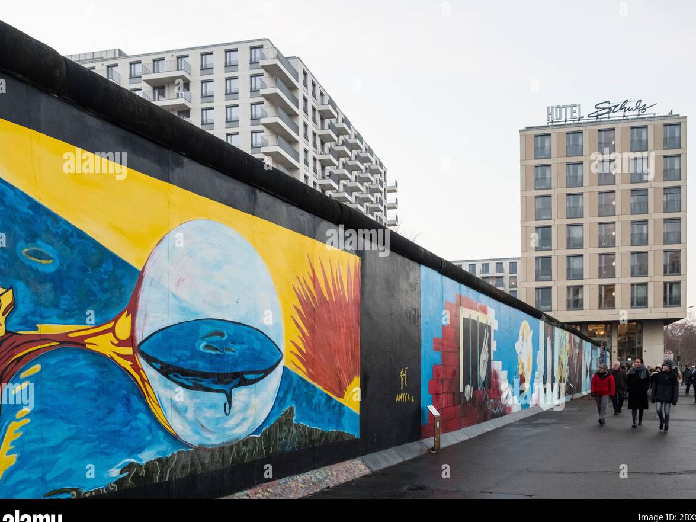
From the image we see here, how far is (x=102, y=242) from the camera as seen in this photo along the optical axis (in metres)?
5.21

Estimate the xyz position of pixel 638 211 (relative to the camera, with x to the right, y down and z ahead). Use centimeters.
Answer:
(2727, -467, 6430)

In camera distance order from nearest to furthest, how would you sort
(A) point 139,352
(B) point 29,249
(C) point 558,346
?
1. (B) point 29,249
2. (A) point 139,352
3. (C) point 558,346

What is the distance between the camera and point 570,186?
218 feet

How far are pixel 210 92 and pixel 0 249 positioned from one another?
68302 mm

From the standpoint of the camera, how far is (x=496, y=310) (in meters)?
18.5

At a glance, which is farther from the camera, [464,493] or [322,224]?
[322,224]

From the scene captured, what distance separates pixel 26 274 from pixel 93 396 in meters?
1.06

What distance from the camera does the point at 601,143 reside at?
66035 mm

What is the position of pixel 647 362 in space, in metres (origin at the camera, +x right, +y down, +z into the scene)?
(28.54, 9.70, 65.00)

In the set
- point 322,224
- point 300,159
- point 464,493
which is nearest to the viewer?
point 464,493

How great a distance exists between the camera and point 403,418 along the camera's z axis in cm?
1132

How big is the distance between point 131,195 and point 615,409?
64.9 ft

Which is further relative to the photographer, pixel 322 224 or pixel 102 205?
pixel 322 224

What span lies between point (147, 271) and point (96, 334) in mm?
780

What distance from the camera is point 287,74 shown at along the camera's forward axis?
225ft

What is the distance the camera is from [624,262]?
64.5 metres

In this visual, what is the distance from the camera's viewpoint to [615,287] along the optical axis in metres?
64.6

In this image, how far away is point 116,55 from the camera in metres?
73.6

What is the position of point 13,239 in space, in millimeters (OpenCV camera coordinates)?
(-2148, -137, 4455)

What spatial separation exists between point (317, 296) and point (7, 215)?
15.6 ft

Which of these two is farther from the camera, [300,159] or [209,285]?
[300,159]
